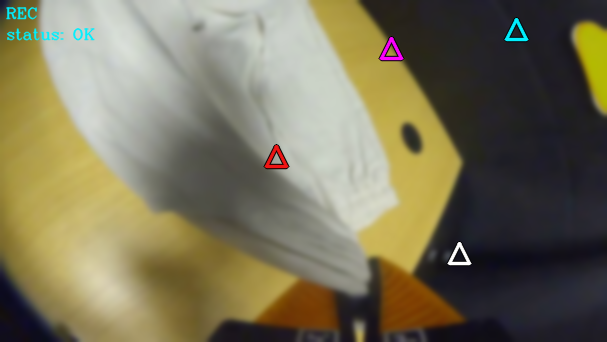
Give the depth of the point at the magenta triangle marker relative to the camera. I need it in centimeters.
In this image, the depth of the point at the magenta triangle marker is roughly 41.9 cm.
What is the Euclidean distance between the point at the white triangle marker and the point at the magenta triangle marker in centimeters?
The direct distance between the point at the white triangle marker and the point at the magenta triangle marker works out to 52.7 cm.
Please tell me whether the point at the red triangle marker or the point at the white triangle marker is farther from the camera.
Comparing how far the point at the red triangle marker and the point at the white triangle marker are from the camera, the farther is the point at the white triangle marker.
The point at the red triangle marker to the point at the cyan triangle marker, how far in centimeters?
The straight-line distance between the point at the red triangle marker and the point at the cyan triangle marker is 37.8 cm.
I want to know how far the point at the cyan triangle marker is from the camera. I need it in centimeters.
The z-distance from the camera to the point at the cyan triangle marker is 22.2 cm.
